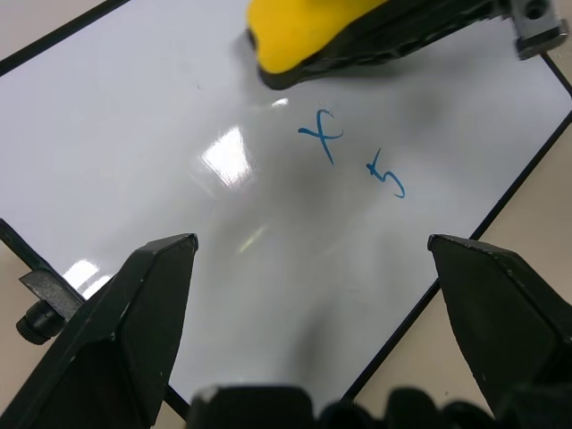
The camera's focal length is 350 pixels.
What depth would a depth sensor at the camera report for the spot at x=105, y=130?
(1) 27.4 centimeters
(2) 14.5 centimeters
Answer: (2) 14.5 centimeters
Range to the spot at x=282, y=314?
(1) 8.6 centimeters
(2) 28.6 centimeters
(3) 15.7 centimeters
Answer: (3) 15.7 centimeters
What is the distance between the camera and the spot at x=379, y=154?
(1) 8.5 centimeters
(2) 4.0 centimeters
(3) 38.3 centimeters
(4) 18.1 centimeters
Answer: (4) 18.1 centimeters
